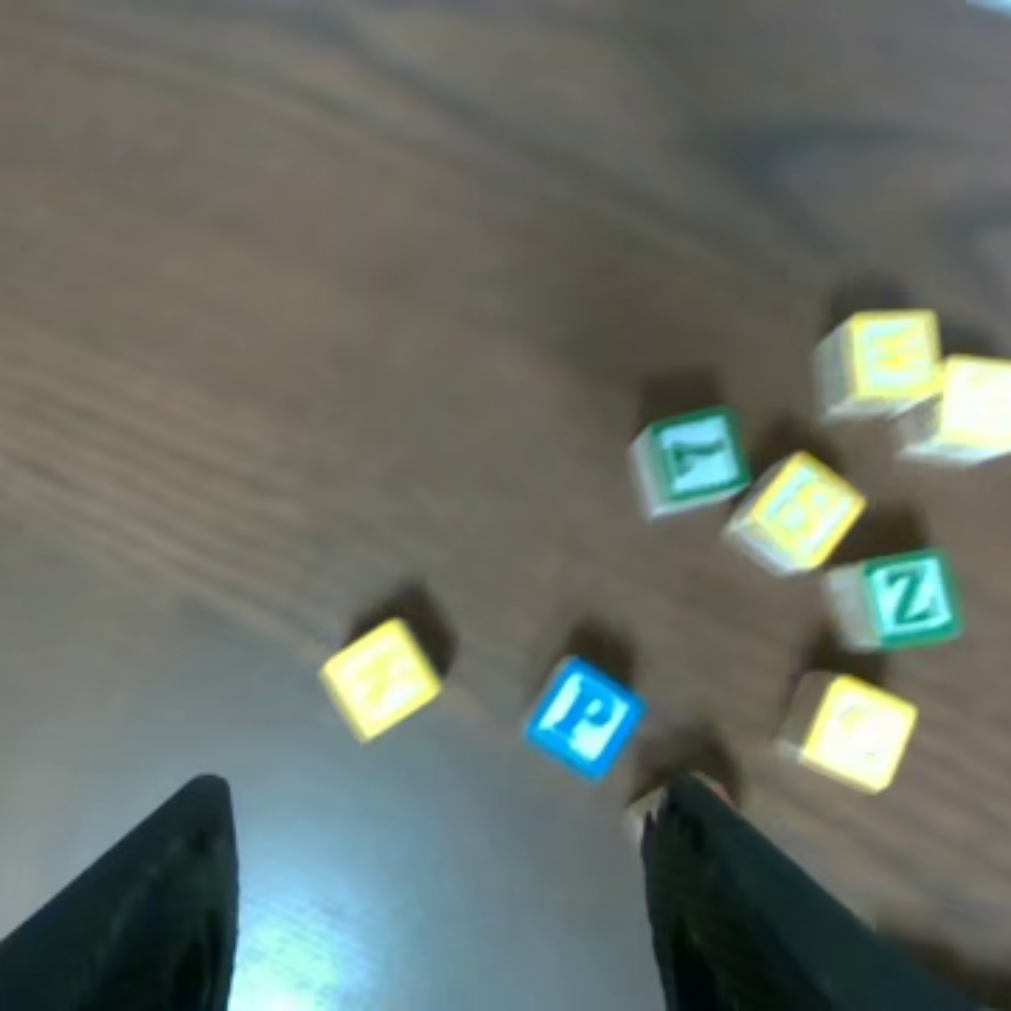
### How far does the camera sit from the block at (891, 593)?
12.3 inches or so.

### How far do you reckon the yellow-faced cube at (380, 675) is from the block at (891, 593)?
I'd say 7.0 inches.

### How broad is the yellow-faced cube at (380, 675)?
Just about 1.4 inches.

